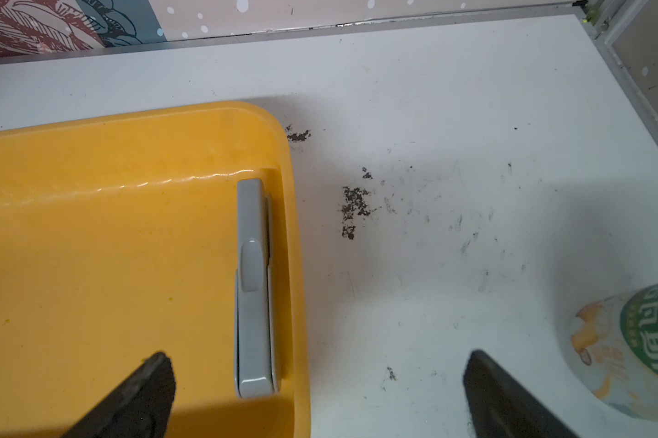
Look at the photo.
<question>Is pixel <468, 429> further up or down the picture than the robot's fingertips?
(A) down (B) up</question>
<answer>A</answer>
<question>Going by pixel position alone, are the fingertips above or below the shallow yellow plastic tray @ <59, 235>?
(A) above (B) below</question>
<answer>B</answer>
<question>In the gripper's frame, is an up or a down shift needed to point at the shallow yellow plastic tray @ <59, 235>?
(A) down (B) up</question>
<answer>A</answer>
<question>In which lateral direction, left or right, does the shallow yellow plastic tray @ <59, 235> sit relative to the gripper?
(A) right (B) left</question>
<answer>B</answer>
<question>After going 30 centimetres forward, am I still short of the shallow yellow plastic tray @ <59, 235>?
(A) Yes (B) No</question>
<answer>B</answer>
